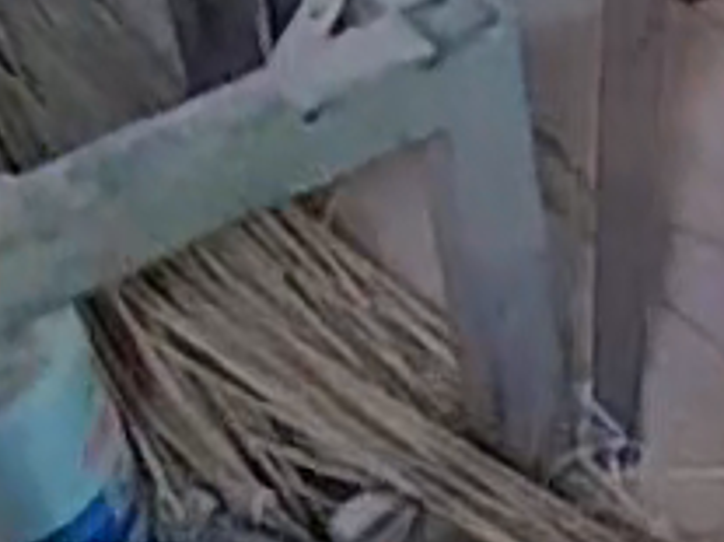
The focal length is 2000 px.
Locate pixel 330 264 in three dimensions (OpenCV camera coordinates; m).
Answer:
(-0.021, -0.005, 1.362)

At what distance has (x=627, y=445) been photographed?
3.936 ft

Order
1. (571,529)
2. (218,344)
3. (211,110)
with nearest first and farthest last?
(211,110)
(571,529)
(218,344)

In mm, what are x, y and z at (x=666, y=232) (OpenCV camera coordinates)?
(198, -25, 1300)

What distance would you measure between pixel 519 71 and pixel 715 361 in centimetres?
30.5

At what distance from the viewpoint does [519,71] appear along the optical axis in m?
1.052

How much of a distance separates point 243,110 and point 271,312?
12.58 inches

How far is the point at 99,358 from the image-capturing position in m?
1.201

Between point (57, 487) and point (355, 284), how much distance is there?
0.285m

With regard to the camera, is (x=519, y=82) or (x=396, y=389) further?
(x=396, y=389)

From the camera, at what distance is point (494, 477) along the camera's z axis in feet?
3.831

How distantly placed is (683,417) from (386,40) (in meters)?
0.351

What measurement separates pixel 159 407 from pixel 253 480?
0.264ft

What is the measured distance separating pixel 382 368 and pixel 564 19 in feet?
0.832

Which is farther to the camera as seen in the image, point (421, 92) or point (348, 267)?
point (348, 267)

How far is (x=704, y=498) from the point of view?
119.8 cm

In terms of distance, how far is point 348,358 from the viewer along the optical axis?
49.85 inches

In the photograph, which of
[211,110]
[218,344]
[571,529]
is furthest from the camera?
[218,344]

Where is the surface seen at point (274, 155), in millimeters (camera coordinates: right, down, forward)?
(-43, -57, 993)

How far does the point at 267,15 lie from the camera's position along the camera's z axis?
1.441 meters

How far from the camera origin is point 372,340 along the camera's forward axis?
1296mm

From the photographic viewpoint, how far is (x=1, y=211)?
0.971 m

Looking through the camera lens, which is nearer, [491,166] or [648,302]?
[491,166]
